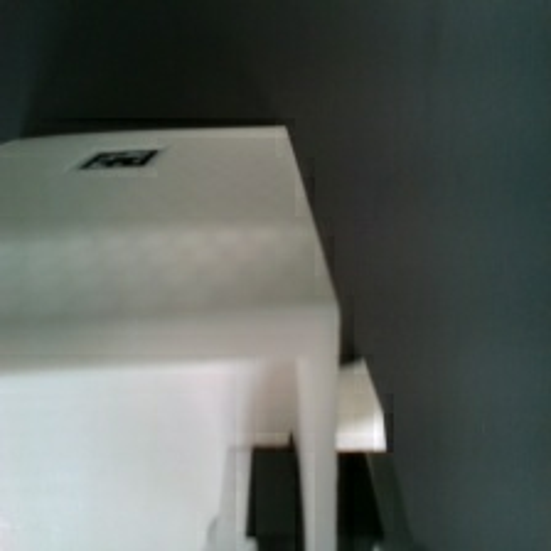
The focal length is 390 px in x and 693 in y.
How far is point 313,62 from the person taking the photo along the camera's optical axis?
0.541ft

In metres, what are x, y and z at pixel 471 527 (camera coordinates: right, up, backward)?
(0.103, -0.077, -0.209)

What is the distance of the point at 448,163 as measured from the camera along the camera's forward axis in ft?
0.577

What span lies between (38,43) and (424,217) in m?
0.170

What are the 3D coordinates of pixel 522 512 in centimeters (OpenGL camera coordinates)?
(13.1, -7.3, -20.9)

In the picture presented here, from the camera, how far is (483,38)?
167mm

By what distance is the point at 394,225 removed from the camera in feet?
0.587

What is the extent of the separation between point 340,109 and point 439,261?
0.063 m

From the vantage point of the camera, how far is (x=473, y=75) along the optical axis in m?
0.170

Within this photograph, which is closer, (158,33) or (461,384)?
(158,33)

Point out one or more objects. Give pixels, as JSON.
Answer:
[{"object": "housing", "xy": [148, 271]}]

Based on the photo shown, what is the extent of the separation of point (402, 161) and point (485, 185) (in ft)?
0.131

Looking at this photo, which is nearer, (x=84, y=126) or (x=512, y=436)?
(x=84, y=126)

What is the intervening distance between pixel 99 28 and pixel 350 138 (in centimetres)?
10.8

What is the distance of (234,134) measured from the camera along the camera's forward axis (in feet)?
0.546

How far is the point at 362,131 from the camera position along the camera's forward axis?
17.1cm

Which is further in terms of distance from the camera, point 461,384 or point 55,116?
point 461,384

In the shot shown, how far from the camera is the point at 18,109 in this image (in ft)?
0.532
